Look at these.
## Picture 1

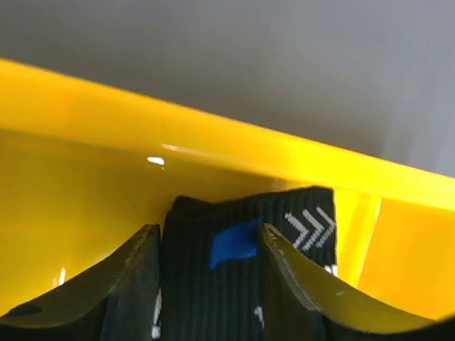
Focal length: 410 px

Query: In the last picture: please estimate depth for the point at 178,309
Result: Around 137 millimetres
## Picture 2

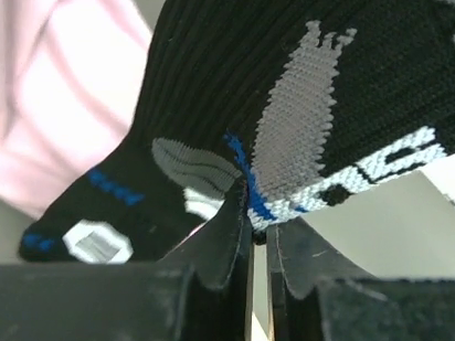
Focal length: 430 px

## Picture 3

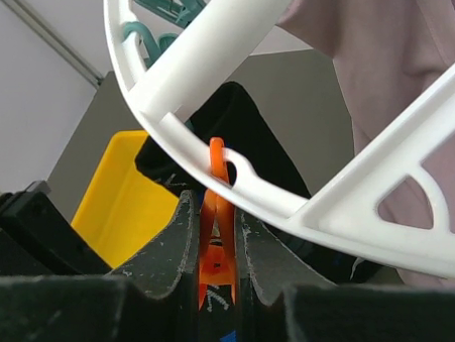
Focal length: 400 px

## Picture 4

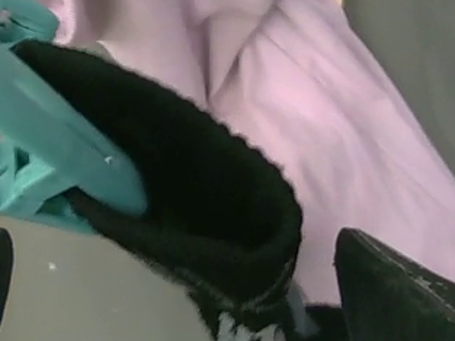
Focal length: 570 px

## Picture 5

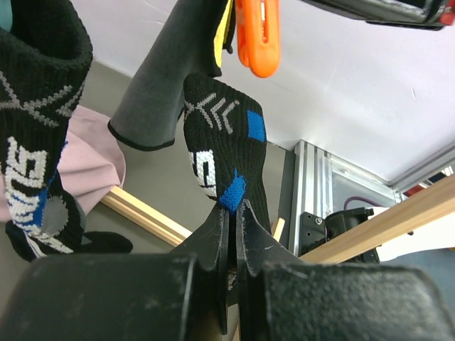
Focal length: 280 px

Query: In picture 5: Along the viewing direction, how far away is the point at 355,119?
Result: Around 626 millimetres
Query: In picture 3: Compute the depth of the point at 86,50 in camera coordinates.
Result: Around 973 millimetres
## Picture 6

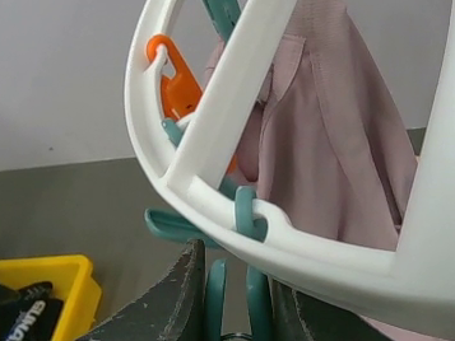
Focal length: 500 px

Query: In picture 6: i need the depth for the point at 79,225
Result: Around 740 millimetres
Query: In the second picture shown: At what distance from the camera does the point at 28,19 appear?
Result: Around 305 millimetres
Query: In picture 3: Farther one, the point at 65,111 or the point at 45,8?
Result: The point at 65,111
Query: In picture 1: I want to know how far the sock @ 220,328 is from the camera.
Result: Around 141 millimetres
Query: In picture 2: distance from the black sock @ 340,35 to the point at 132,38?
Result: Around 294 millimetres
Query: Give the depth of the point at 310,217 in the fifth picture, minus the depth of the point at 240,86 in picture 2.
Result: 445 millimetres
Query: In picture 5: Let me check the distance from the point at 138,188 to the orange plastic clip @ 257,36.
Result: Around 387 millimetres
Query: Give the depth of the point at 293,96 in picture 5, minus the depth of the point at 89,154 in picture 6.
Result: -211 millimetres
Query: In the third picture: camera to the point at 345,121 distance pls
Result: Around 610 millimetres
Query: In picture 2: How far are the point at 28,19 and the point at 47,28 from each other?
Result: Around 16 millimetres
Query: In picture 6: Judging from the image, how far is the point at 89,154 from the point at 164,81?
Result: Around 666 millimetres
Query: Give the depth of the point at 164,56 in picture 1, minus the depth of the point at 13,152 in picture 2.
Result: -181 millimetres
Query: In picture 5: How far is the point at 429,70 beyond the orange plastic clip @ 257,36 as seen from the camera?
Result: Around 405 millimetres
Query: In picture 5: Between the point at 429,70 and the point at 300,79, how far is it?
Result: Around 238 millimetres
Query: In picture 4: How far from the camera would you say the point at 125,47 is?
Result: Around 415 millimetres
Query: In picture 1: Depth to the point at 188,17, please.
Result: Around 147 millimetres
